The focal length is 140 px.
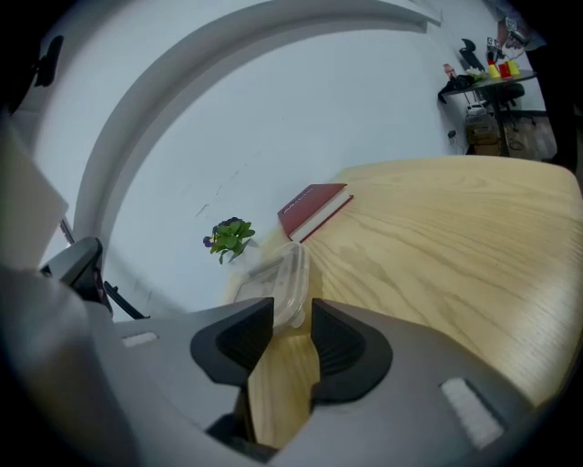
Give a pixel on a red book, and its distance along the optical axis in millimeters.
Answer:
[315,207], 296 millimeters

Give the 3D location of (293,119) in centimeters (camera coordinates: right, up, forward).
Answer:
(0.0, 40.9, 42.0)

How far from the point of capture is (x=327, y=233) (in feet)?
0.847

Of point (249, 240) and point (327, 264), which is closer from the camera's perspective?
point (327, 264)

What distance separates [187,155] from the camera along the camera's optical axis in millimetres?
386

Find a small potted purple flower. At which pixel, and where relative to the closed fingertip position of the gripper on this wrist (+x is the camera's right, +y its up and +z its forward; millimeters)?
[227,237], offset (-129, 40, 159)

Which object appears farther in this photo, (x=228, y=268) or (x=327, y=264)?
(x=228, y=268)

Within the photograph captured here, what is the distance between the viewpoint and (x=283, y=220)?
15.25 inches

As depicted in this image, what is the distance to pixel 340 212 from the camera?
285 mm

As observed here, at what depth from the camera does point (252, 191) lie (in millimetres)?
472

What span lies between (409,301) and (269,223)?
47.6 cm

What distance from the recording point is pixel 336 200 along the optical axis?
28.6 centimetres

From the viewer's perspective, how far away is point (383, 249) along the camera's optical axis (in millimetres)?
151

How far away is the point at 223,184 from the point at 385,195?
485mm

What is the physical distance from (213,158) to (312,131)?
1.224 ft

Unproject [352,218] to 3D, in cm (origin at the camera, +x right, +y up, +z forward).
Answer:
(10.8, 2.4, 24.1)

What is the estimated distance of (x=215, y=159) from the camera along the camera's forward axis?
414 millimetres

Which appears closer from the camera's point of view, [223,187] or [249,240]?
[249,240]

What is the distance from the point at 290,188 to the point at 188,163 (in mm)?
391
